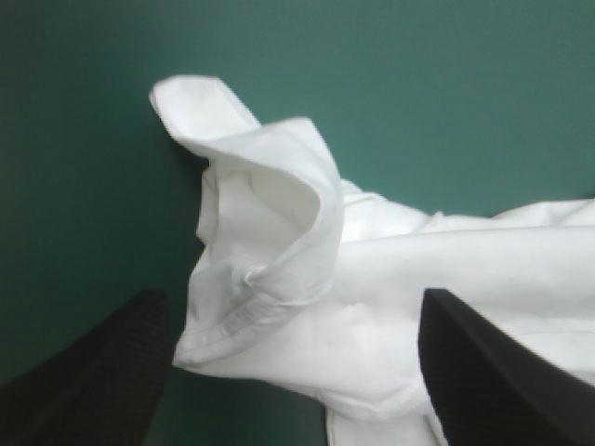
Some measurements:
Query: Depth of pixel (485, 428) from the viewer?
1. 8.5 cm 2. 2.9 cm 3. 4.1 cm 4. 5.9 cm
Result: 1
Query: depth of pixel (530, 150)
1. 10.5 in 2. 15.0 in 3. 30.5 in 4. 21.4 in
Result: 1
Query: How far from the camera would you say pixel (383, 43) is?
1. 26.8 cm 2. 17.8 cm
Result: 1
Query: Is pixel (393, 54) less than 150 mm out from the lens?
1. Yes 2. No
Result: 2
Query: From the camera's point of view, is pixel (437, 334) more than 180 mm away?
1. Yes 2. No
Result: 2
